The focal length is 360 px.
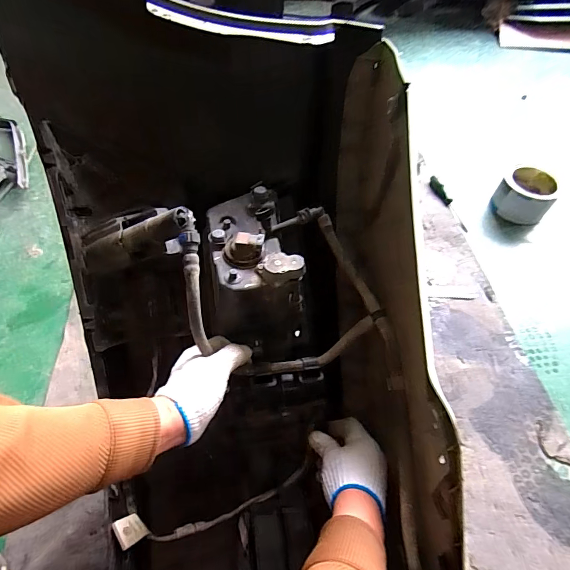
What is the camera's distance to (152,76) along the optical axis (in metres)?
0.50

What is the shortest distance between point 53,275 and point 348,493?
80.5cm

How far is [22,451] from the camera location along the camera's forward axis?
26.6 centimetres

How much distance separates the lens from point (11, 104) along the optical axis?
1378mm

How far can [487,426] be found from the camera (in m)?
0.66

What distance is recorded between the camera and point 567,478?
62.6 cm

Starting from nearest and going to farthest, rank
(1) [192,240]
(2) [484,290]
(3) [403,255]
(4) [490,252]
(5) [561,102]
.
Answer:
(1) [192,240]
(3) [403,255]
(2) [484,290]
(4) [490,252]
(5) [561,102]

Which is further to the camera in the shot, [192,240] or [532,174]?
[532,174]

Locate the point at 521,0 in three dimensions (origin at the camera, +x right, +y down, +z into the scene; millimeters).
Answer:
(974, -1181, 1614)

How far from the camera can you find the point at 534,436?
0.66 metres

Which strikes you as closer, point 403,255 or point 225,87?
point 403,255

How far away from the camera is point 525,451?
2.116 feet

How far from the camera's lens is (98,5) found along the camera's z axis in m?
0.41

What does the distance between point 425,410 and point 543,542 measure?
38.2cm

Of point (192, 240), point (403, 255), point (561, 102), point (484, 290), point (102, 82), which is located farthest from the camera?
point (561, 102)

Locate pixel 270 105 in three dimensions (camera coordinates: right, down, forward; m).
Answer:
(-0.024, -0.268, 0.552)

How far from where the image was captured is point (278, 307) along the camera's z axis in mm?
470

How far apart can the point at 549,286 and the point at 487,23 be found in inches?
57.28

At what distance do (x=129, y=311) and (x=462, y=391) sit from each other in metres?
0.61

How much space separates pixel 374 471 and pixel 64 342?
0.65 meters

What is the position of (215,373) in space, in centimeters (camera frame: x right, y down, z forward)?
(-8.3, 10.5, 42.2)

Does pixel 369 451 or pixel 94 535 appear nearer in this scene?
pixel 369 451

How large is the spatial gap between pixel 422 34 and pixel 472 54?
23.6cm
